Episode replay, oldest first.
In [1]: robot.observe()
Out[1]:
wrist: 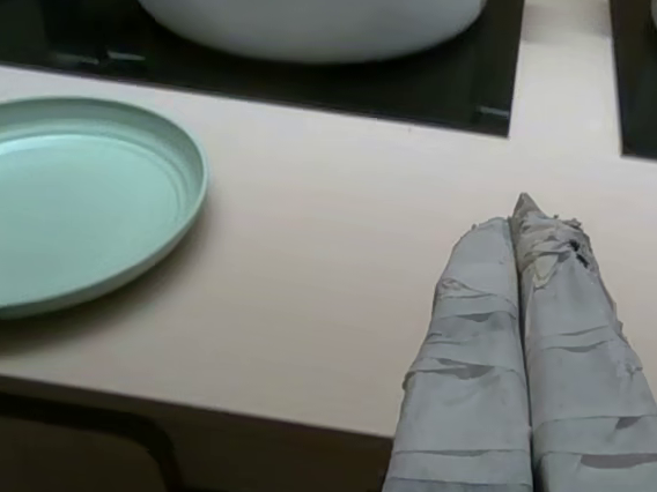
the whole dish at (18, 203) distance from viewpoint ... 46.8 centimetres
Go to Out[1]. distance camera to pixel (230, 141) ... 51.9 centimetres
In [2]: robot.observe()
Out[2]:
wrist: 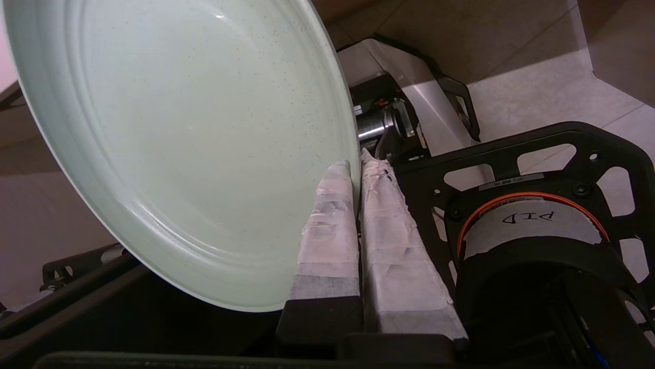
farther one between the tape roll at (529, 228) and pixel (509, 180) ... Pixel (509, 180)
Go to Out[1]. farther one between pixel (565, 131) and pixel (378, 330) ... Pixel (565, 131)
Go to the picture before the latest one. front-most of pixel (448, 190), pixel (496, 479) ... Pixel (496, 479)
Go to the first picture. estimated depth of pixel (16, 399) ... 38.2 centimetres
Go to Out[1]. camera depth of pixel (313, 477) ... 38.2 centimetres
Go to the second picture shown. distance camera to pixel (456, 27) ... 90.9 centimetres
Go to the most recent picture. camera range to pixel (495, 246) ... 19.8 centimetres
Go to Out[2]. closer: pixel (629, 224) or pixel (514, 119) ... Pixel (629, 224)
